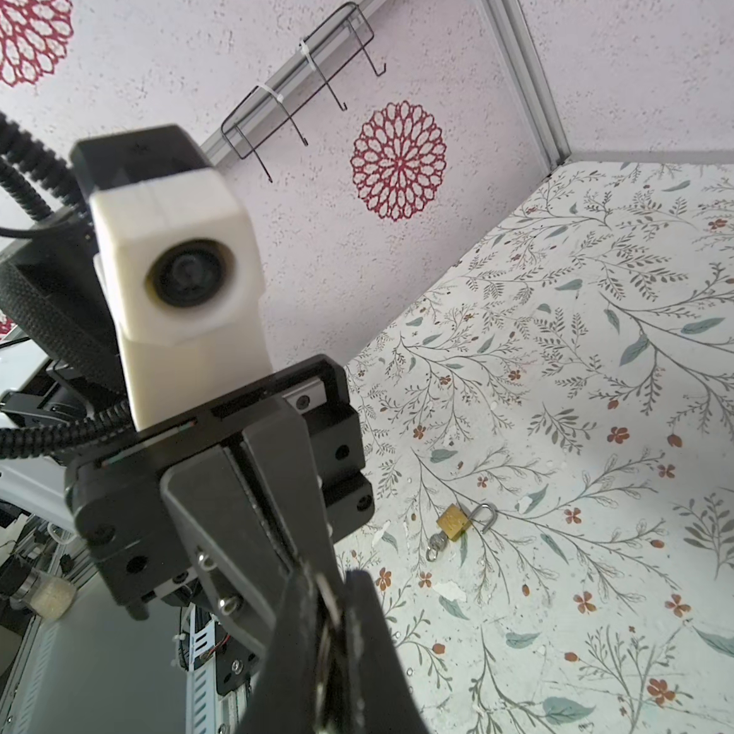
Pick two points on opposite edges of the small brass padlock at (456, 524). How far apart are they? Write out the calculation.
Actual size ~ 6.9 cm
Edges: (428, 541), (491, 504)
Size in the image = sqrt((491 - 428)**2 + (541 - 504)**2) = 73 px
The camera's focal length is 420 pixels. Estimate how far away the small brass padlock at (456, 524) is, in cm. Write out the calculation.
Depth = focal length * actual size / size in the image = 420 * 6.9 / 73 = 39.7 cm
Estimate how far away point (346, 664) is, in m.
0.072
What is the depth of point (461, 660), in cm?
33.3
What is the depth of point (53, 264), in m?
0.165
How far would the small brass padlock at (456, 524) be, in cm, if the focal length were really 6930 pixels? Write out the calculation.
Depth = focal length * actual size / size in the image = 6930 * 6.9 / 73 = 655.0 cm
